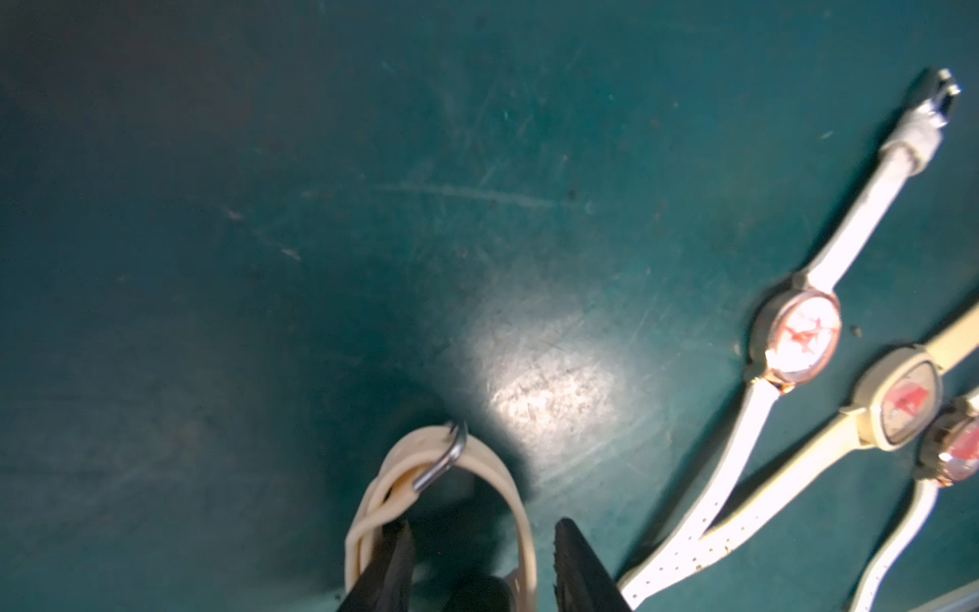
Q: How far would my fingertips travel in a straight line to get to the buckled cream watch at (505, 479)? (Unit: millimeters) A rough figure will do. Just the number.
A: 14
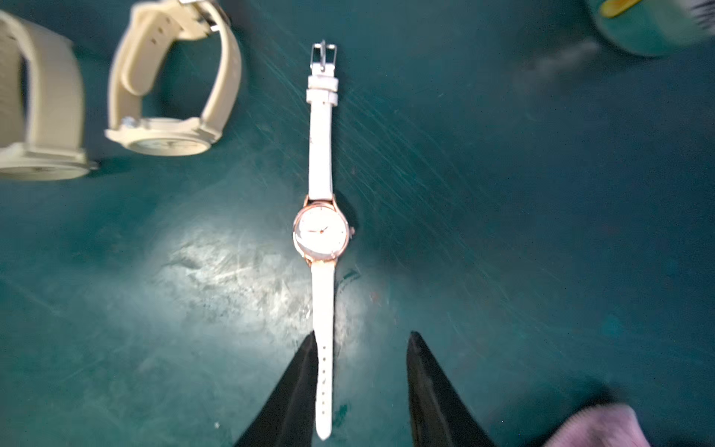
Q: How far would my fingertips travel in a straight line to get to the white-strapped watch at (322, 155)? (Unit: millimeters) A rough figure will do. Just the number.
A: 86
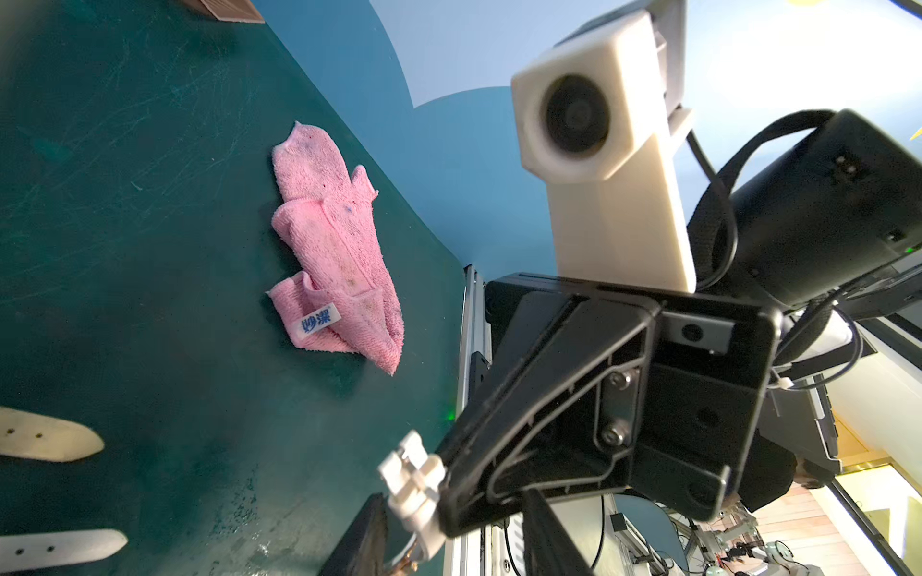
Q: How far would my fingertips travel in a straight line to get to the crumpled pink terry cloth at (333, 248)? (Unit: millimeters) A rough figure will do. Just the number.
A: 236
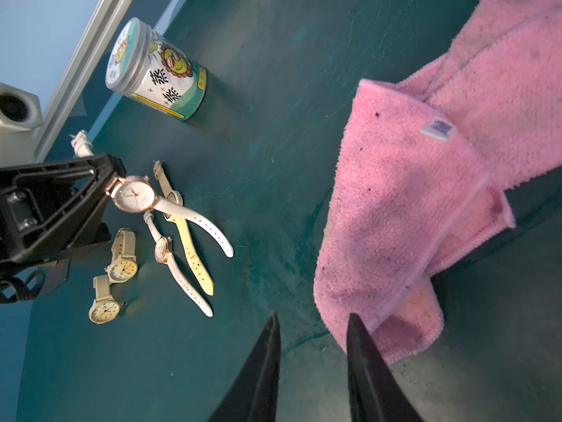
Q: How far would my fingertips travel in a straight line to get to the spare watches at (121, 268)? (Unit: millimeters) A rough figure will do. Just the number.
A: 348
